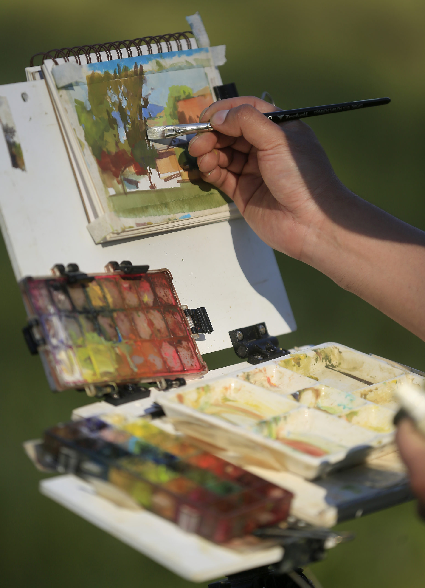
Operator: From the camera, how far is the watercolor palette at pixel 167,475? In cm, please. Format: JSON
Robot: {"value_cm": 54.6}
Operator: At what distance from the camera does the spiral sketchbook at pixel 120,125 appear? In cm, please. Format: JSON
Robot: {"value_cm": 76.0}
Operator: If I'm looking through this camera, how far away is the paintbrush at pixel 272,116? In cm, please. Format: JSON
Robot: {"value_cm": 80.0}
